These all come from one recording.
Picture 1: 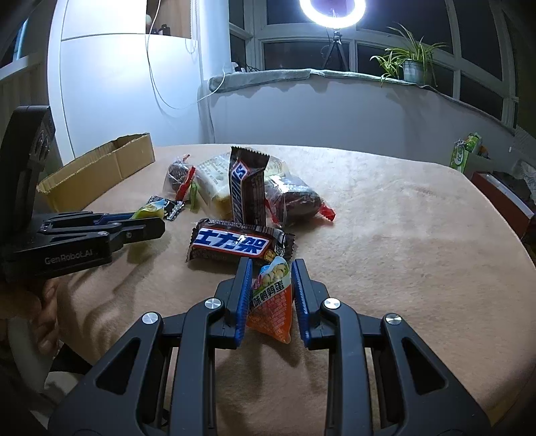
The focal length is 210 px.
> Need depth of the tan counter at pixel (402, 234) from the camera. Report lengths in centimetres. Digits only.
16.8
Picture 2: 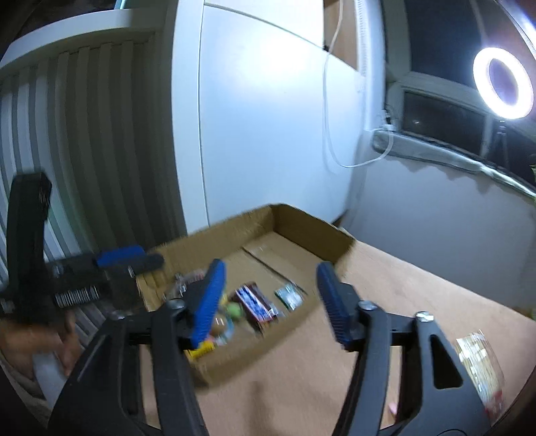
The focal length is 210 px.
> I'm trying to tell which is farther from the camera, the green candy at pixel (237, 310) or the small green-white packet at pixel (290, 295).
small green-white packet
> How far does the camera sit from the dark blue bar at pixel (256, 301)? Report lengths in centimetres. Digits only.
21.7
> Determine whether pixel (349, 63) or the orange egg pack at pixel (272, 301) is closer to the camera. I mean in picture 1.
orange egg pack at pixel (272, 301)
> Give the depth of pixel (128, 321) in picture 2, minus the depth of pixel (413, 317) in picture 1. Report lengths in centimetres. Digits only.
-3.6
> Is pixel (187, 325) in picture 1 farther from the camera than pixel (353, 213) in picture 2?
no
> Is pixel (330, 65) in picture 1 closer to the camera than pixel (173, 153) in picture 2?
no
